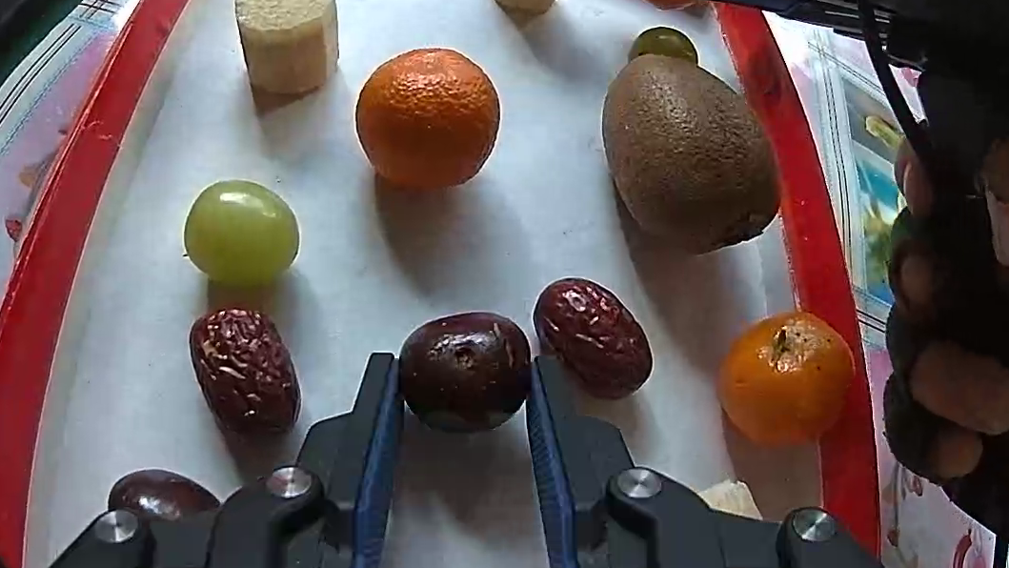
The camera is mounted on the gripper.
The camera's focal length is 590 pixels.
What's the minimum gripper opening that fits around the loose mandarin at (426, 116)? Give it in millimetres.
35
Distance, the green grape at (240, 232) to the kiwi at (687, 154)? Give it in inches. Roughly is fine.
4
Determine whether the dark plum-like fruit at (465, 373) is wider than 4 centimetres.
no
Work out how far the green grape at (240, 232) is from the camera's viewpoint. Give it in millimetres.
118
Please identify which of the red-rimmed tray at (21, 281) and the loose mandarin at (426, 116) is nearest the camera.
red-rimmed tray
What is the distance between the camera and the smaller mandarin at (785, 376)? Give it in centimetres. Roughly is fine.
12
